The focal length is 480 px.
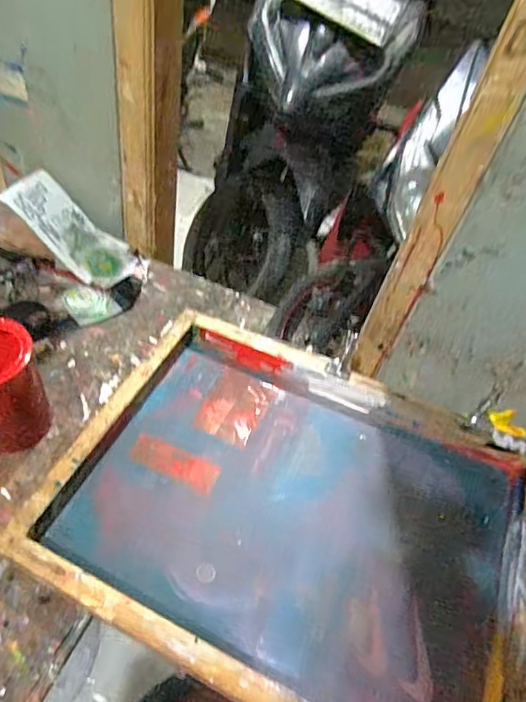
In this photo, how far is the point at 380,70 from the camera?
1507mm

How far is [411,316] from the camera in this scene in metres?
0.809

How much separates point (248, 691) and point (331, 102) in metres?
1.532

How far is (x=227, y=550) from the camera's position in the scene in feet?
1.785

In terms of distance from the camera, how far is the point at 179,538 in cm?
54.6

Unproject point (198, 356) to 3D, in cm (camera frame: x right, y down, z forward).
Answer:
(-10.6, 1.5, 76.1)

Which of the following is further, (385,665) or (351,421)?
(351,421)

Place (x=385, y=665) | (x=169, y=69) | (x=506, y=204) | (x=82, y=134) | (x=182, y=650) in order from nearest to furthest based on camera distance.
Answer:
(x=182, y=650) < (x=385, y=665) < (x=506, y=204) < (x=169, y=69) < (x=82, y=134)

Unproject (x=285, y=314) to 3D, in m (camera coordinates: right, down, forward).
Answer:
(0.060, -0.101, 1.656)

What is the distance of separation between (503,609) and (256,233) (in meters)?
1.396

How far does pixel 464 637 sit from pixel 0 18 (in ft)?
3.421

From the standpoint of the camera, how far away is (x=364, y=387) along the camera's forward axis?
0.718m

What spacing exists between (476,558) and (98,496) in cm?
46.1

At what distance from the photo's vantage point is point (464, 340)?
79.8cm

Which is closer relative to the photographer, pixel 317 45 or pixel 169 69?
pixel 169 69

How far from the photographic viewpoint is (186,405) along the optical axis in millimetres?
689

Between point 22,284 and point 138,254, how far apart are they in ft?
0.688

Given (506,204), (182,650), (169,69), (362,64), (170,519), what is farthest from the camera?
(362,64)

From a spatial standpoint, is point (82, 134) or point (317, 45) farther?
point (317, 45)

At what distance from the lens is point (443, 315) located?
0.788 m

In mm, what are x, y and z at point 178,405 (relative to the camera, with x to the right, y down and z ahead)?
(-126, 83, 685)

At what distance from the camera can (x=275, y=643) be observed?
0.478 metres

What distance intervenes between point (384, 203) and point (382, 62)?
46.0 centimetres
